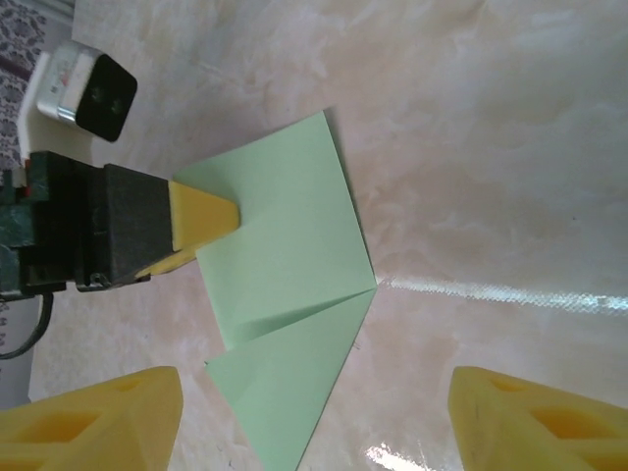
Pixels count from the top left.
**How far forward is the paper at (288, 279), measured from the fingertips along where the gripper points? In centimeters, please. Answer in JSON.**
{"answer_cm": 12.0}

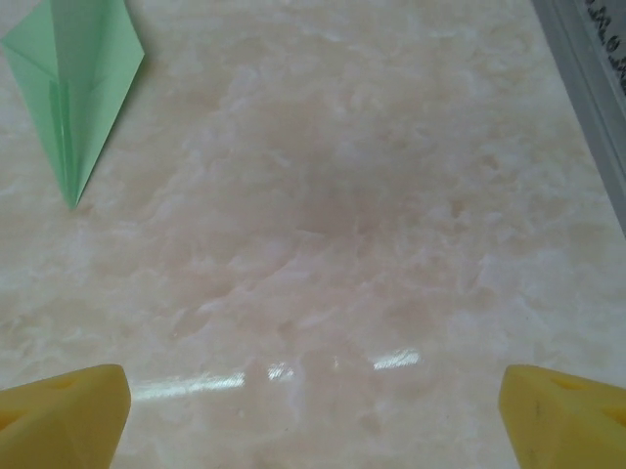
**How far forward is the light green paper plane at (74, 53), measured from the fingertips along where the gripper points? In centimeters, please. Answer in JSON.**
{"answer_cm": 25.7}

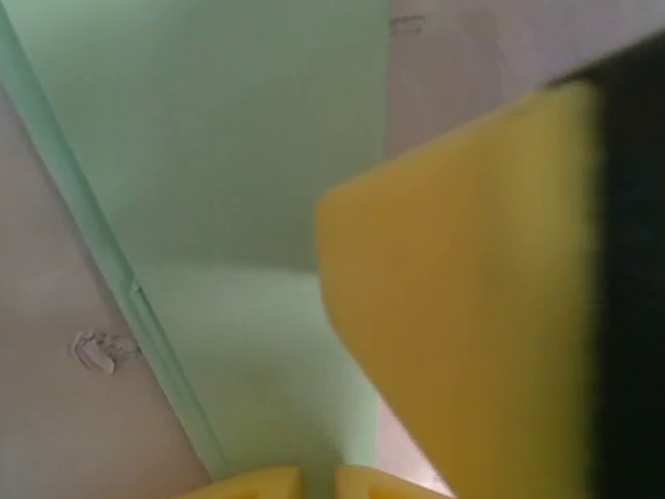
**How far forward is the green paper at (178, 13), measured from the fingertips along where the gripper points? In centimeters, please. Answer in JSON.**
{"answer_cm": 1.3}

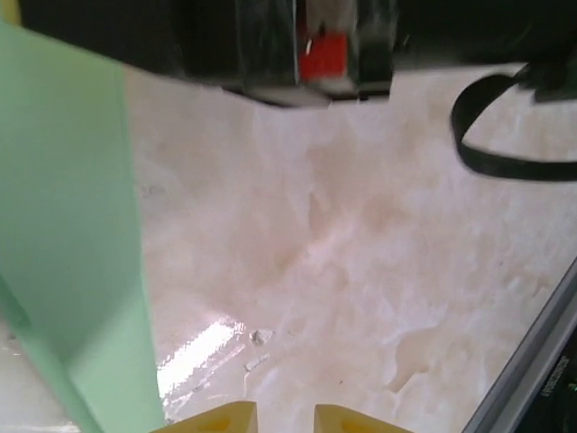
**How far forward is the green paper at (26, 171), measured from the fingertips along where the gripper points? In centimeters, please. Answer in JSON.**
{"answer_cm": 5.2}

